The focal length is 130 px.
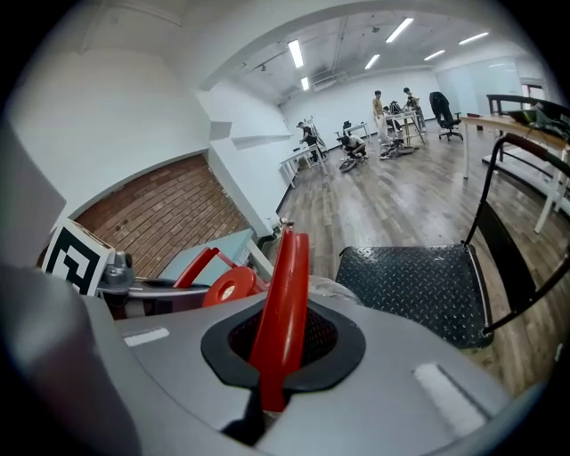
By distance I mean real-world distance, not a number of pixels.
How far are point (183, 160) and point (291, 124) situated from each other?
5.88m

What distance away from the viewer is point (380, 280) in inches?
24.93

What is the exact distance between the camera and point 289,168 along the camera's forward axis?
3942 millimetres

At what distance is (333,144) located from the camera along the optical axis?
5.38 meters

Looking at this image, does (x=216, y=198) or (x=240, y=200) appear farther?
(x=240, y=200)

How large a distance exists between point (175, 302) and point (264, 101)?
549.8 cm

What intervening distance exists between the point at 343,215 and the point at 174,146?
6.133ft

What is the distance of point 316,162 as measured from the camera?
4.58 meters

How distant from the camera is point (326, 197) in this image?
2.12m

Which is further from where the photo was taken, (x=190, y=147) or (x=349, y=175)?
(x=349, y=175)

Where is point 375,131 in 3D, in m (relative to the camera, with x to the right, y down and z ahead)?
(3.829, -4.106, 4.447)

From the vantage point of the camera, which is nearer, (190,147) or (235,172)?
(190,147)

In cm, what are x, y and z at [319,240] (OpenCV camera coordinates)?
(34.8, 15.0, 139.3)

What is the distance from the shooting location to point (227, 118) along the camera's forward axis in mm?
1288

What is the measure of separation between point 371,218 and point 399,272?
78.2 centimetres

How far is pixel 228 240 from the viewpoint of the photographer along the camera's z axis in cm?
58.3

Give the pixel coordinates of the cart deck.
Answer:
(409,286)

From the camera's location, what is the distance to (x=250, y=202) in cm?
157.6
